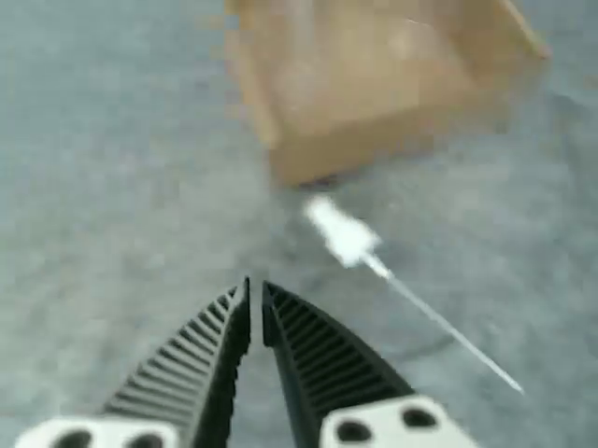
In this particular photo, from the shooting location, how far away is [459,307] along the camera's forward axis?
0.686 ft

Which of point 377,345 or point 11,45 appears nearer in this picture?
point 377,345

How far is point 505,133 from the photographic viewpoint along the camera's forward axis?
0.775 ft

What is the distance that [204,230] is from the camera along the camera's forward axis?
23.0 centimetres

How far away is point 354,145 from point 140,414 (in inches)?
7.34

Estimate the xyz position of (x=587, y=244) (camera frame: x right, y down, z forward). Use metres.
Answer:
(0.146, 0.008, 0.212)

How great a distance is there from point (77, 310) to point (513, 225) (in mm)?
231

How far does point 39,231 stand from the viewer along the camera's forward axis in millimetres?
237

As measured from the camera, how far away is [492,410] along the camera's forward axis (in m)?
0.193

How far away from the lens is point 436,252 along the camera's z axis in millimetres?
219

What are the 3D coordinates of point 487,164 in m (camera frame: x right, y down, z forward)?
(0.104, -0.035, 0.232)

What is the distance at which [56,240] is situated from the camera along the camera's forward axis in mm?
234

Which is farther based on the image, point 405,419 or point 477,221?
point 477,221

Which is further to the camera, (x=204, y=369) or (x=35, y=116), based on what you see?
(x=35, y=116)

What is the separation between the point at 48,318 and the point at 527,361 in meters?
0.238

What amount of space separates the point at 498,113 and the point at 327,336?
194 mm

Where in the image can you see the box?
(374,102)

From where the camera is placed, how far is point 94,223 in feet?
0.773
